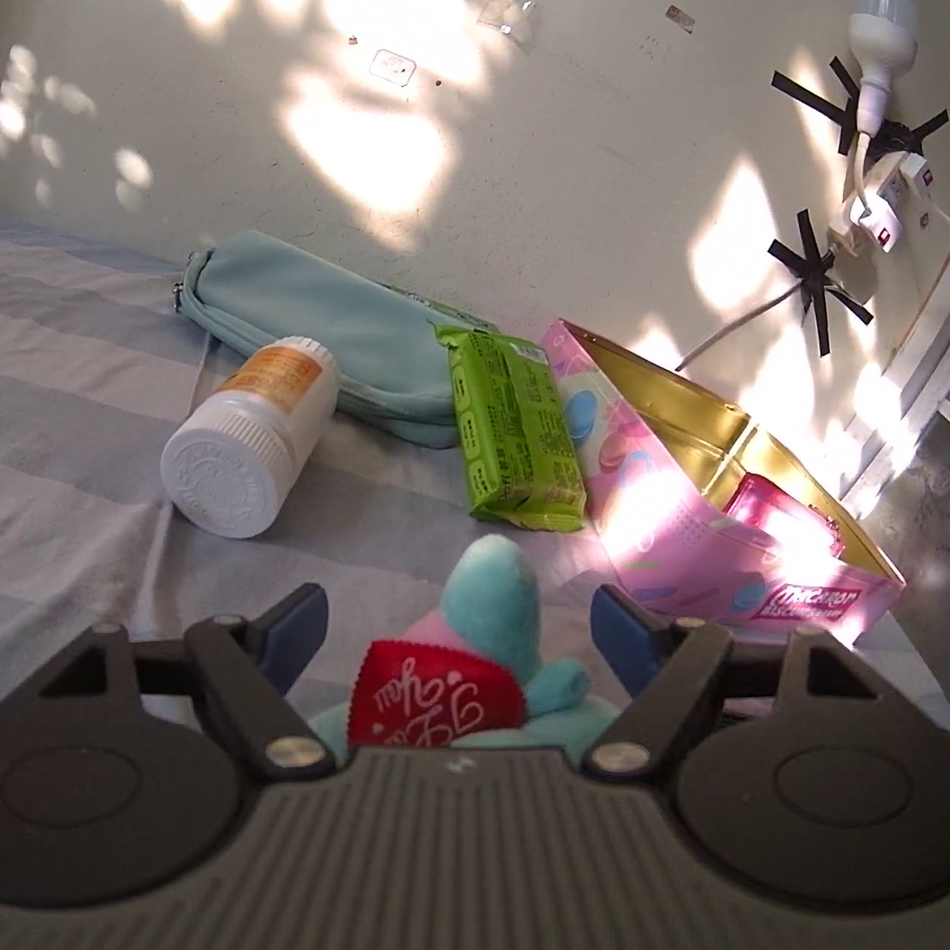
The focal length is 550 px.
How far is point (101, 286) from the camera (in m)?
0.314
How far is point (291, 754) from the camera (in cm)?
6.0
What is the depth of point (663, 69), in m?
0.367
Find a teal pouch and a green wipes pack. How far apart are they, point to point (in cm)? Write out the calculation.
Teal pouch: pixel (254, 288), depth ≈ 33.4 cm
Green wipes pack: pixel (517, 449), depth ≈ 29.3 cm
Difference across the image ≈ 19.7 cm
Depth difference = 33.4 - 29.3 = 4.1 cm
Straight-line distance = sqrt(difference across the image^2 + depth difference^2) = sqrt(19.7^2 + 4.1^2) = 20.1 cm
